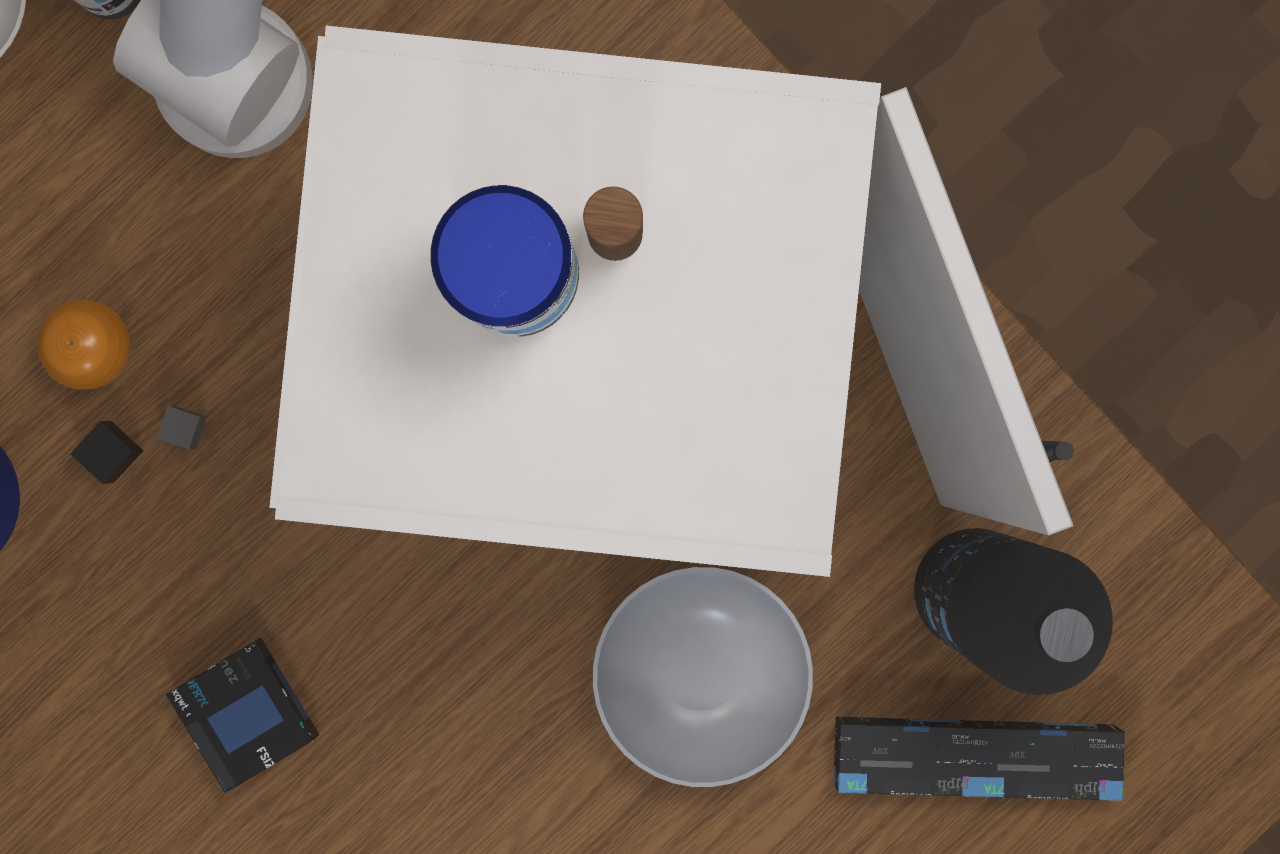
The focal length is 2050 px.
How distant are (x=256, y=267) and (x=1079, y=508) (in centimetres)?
61.1

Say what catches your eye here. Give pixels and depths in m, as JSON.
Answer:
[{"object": "bottle", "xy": [1015, 609], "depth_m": 1.188}, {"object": "bowl", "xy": [702, 677], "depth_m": 1.455}]

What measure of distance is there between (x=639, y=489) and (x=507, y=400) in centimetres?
8.3

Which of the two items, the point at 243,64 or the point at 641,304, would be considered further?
the point at 243,64

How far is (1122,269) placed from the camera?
2244mm

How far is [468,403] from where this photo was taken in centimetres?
107.2

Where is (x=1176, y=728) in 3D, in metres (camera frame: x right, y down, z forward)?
(0.382, 0.215, 1.459)

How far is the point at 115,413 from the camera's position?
4.784 feet

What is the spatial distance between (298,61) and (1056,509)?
647mm

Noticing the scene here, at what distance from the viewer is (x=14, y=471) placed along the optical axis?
145.7 centimetres

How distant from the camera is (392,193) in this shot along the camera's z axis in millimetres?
1071

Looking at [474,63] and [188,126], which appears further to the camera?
[188,126]

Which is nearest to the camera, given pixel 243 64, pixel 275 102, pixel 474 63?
pixel 474 63

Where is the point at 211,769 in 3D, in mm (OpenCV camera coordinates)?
(-300, 240, 1431)

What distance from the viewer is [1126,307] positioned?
7.362ft

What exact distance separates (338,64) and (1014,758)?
0.690m

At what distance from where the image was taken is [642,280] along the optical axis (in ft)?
3.516

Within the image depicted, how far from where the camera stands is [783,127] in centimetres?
107.1
